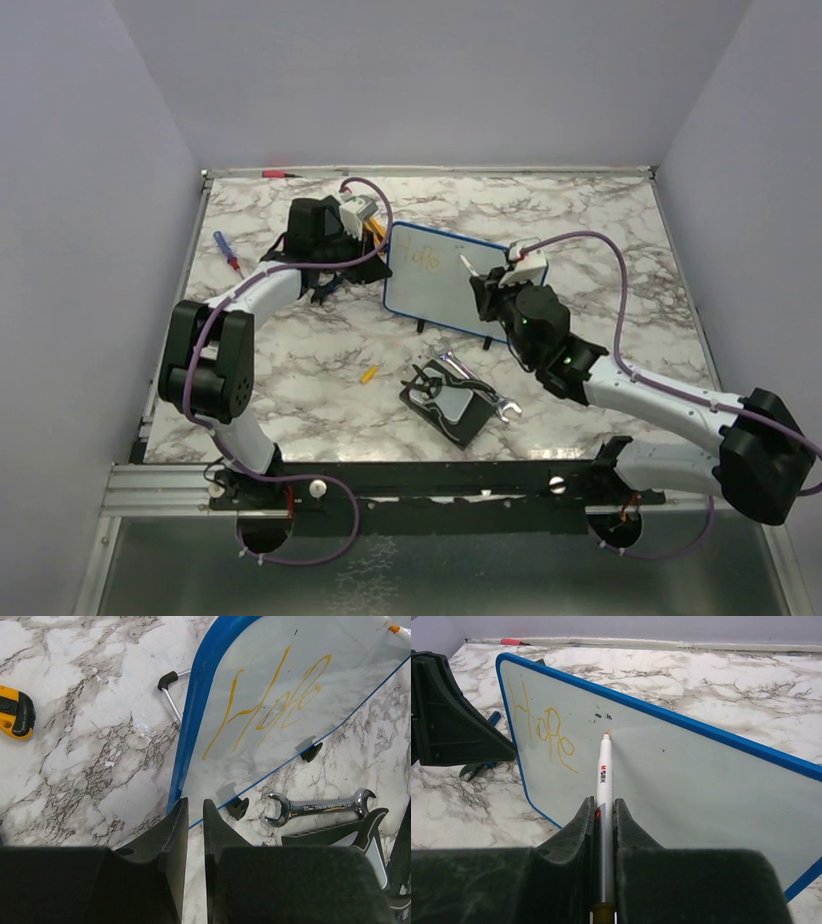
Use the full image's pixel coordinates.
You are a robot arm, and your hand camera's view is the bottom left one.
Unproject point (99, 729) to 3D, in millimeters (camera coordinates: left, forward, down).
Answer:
(103, 239, -42)

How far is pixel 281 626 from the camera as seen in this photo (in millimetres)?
75

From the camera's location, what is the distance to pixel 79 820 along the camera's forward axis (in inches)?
8.64

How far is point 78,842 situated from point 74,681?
0.489ft

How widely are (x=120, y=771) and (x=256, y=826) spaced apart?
0.542 feet

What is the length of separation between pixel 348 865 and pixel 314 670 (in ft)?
0.361

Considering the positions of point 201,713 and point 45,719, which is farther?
point 45,719

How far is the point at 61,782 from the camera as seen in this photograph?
21.8 centimetres

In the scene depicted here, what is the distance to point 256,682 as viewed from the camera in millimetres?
92

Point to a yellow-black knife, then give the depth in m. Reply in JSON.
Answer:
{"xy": [16, 712], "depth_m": 0.198}

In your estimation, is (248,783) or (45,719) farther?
(248,783)

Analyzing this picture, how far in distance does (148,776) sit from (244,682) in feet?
0.602

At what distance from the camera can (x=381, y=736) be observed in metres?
0.444

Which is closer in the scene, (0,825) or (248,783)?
(0,825)

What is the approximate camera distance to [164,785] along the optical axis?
0.258m

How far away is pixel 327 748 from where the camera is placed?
14.84 inches

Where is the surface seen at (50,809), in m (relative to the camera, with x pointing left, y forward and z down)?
(0.133, 0.212, 0.031)

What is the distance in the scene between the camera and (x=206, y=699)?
81 millimetres

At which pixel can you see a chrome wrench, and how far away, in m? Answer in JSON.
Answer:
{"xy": [321, 806], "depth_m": 0.340}
